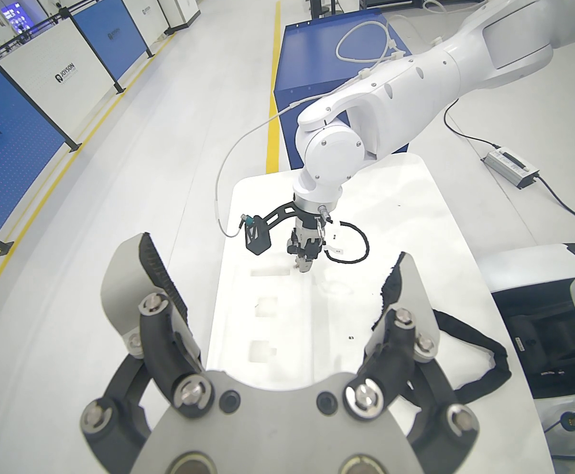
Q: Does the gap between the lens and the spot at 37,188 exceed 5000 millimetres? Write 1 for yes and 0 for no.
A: 0
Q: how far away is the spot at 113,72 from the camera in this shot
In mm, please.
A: Estimated at 3326 millimetres.
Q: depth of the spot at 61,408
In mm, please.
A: Roughly 1019 millimetres from the viewpoint.
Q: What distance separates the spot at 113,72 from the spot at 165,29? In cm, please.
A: Looks like 234.3 centimetres.
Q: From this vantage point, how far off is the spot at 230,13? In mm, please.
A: Estimated at 4778 millimetres.
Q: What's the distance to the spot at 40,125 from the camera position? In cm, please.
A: About 225.6 centimetres.
